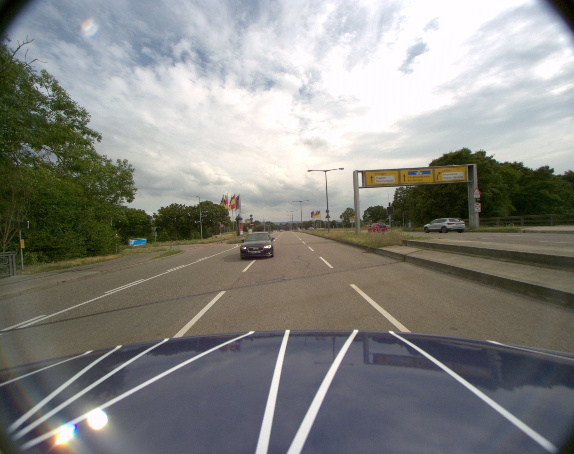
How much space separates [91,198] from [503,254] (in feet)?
88.4

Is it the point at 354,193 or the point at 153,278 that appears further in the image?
the point at 354,193

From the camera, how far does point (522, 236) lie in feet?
49.5

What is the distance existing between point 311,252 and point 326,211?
18.1 metres

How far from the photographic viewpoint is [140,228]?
55.0 meters

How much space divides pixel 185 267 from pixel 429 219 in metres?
39.8

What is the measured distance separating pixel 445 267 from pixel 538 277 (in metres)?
2.01

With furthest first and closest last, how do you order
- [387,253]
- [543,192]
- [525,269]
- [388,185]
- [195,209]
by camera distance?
[195,209] → [543,192] → [388,185] → [387,253] → [525,269]

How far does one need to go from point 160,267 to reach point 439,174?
85.4ft

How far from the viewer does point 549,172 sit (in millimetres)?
34332

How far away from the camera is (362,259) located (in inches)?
421

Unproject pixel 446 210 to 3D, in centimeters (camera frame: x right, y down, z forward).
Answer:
(2497, -302, 3187)

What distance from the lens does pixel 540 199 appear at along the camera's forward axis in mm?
34984

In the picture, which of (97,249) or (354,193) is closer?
(97,249)

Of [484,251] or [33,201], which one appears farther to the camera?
[33,201]

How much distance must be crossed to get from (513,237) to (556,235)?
256 cm

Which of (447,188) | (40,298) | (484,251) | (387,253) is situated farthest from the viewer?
(447,188)

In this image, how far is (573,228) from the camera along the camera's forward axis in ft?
52.1

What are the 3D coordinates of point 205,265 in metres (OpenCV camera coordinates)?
(-4.29, 1.87, 10.50)

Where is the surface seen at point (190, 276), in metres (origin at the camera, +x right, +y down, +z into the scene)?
(-3.77, 1.85, 7.81)

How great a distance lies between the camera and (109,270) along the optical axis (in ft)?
33.4

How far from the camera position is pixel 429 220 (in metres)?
36.0

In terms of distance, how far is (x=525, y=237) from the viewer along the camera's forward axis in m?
14.0
